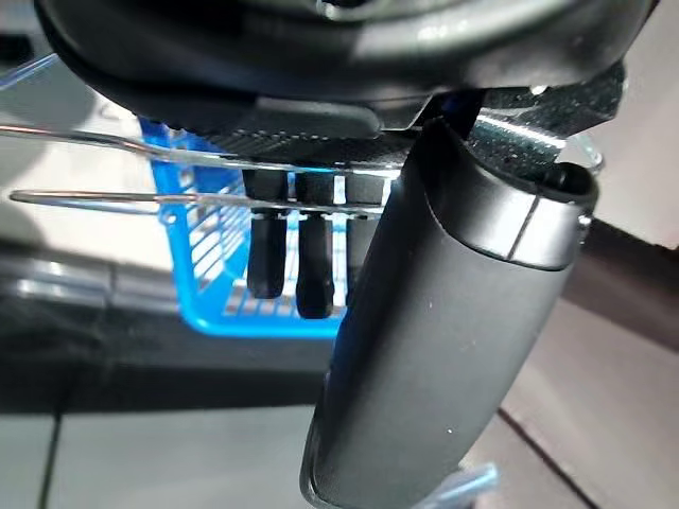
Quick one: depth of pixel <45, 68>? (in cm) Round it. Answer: That's 49cm.
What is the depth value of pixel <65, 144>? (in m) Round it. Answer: Pixel <65, 144> sits about 0.54m away.
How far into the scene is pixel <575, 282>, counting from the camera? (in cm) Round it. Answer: Its depth is about 98cm.
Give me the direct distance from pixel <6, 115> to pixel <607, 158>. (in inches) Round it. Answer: It comes to 43in.
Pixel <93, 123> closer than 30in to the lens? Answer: Yes.
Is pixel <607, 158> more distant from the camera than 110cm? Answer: No.
